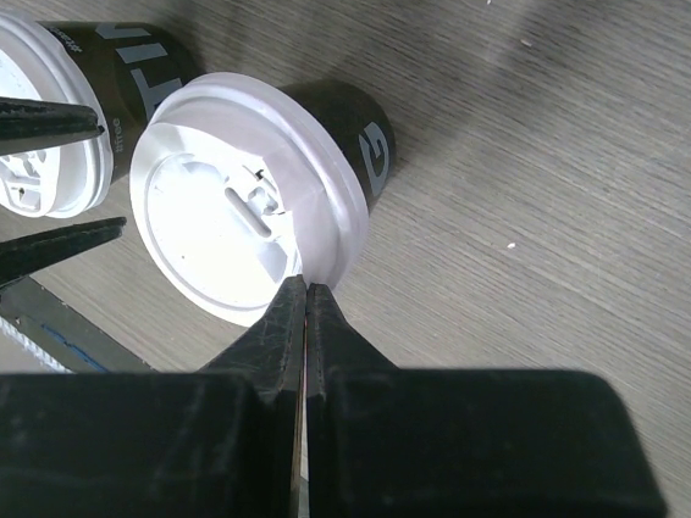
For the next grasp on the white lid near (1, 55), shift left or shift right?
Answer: Left.
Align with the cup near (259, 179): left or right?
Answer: Left.
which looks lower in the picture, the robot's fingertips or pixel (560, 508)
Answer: Pixel (560, 508).
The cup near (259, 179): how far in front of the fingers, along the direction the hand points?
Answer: 0.6 in.
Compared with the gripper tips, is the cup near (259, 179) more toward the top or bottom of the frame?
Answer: Top.
